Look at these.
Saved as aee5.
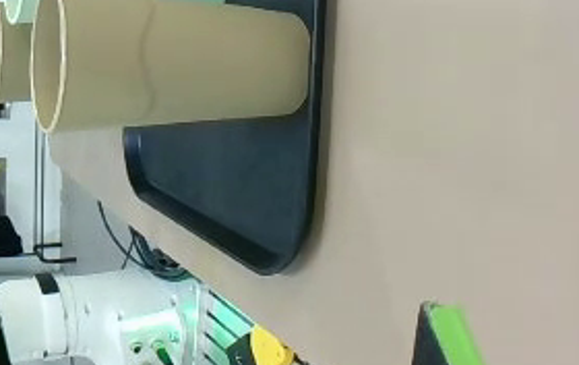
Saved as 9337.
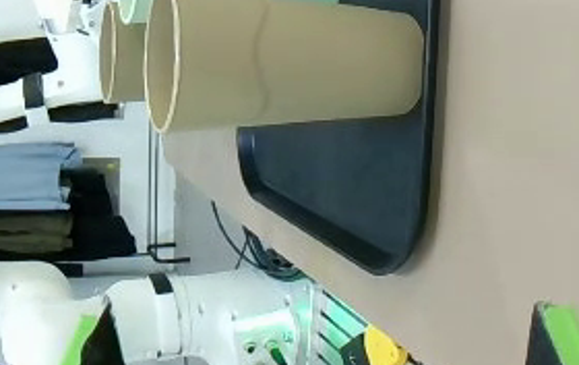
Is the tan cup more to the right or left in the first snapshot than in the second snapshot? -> left
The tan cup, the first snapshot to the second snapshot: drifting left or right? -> right
